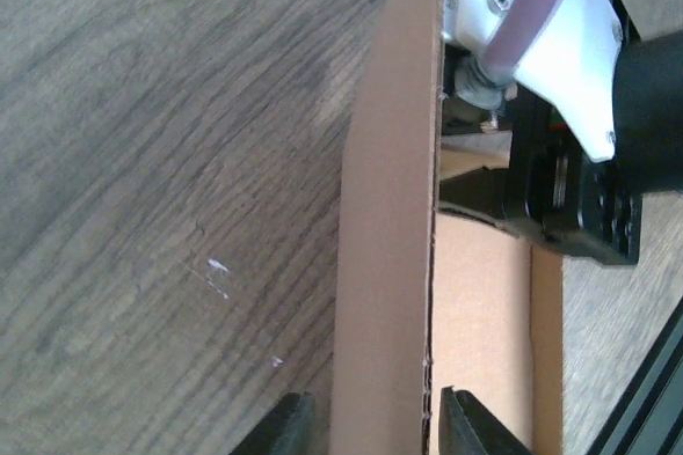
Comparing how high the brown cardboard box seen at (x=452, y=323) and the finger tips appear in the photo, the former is higher.
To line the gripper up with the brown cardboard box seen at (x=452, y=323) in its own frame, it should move 47 mm to the right and 86 mm down.
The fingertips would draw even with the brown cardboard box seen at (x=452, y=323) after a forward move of 164 mm.
